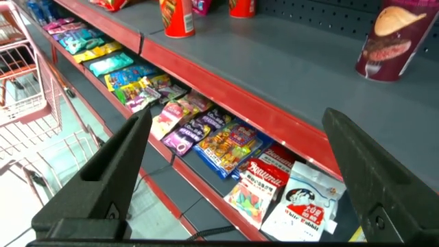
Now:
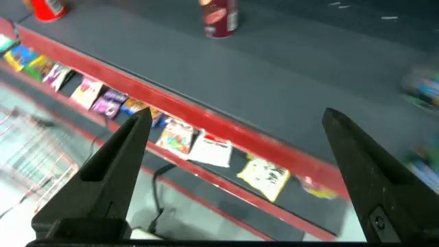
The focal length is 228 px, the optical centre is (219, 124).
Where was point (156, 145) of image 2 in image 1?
[222, 198]
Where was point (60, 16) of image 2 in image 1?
[188, 35]
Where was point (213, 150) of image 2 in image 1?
[296, 227]
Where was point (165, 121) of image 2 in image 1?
[240, 175]
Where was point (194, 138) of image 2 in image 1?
[273, 204]
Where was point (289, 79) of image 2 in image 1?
out of view
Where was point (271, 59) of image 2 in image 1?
out of view
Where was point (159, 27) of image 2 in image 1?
[295, 60]
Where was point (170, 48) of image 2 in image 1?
[313, 81]
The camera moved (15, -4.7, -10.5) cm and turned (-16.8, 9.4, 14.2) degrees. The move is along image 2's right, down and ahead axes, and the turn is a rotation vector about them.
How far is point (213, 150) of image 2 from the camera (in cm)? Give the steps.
In image 1: (296, 227)
Lens distortion: small
With the camera's turn undone = (296, 227) rotated by (16.8, -9.4, -14.2) degrees = (265, 137)
Shift in x = 265 - 213 = 52 px
Pixels from centre = 265 - 219 = 46 px
Depth = (focal length * move right - pixels from centre * move ahead) / shift = (228 * 15 - 46 * (-10.5)) / 52 = (3420 - (-483)) / 52 = 3903 / 52 = 75.1 cm
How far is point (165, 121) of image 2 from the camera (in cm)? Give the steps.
In image 1: (240, 175)
Lens distortion: small
With the camera's turn undone = (240, 175) rotated by (16.8, -9.4, -14.2) degrees = (206, 106)
Shift in x = 206 - 165 = 41 px
Pixels from centre = 206 - 219 = -13 px
Depth = (focal length * move right - pixels from centre * move ahead) / shift = (228 * 15 - (-13) * (-10.5)) / 41 = (3420 - 136.5) / 41 = 3283.5 / 41 = 80.1 cm
